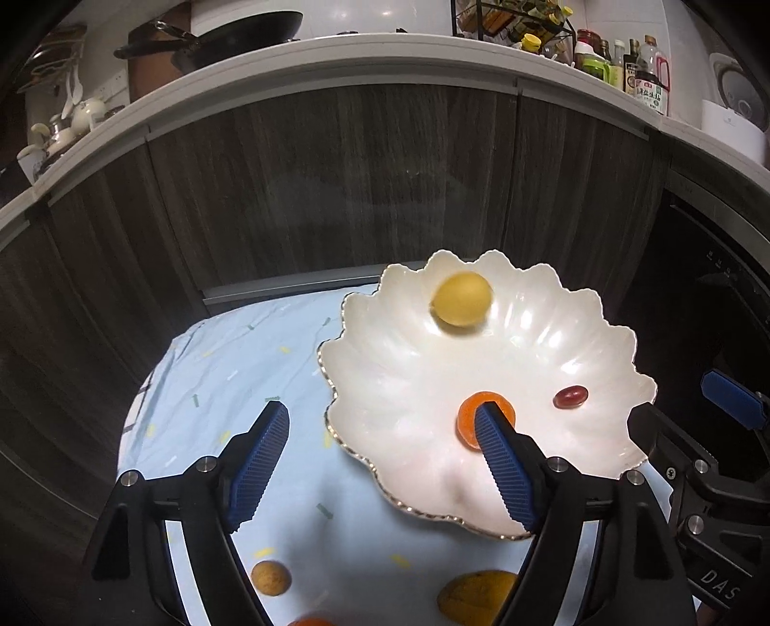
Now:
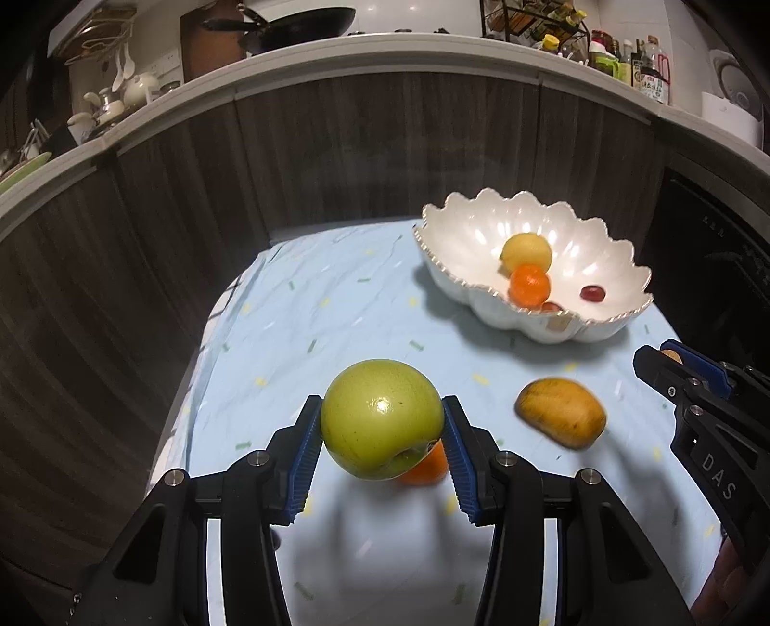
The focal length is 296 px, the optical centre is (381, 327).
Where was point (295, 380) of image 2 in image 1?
hidden
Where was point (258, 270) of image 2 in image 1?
[166, 370]
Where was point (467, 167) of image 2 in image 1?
[424, 203]
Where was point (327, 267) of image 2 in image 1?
[235, 374]
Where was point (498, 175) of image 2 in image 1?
[463, 211]
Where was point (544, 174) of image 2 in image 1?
[521, 206]
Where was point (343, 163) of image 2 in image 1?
[270, 209]
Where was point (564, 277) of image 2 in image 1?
[540, 380]
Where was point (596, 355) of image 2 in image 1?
hidden
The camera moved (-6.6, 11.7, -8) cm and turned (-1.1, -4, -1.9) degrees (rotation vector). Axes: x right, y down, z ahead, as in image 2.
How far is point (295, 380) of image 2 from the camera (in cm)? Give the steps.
Same point in image 1: hidden, so can't triangulate
Estimated depth ~ 24.9 cm
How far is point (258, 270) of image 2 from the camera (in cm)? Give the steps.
Same point in image 1: (166, 370)
Lens distortion: too large to triangulate
Estimated depth ~ 37.1 cm
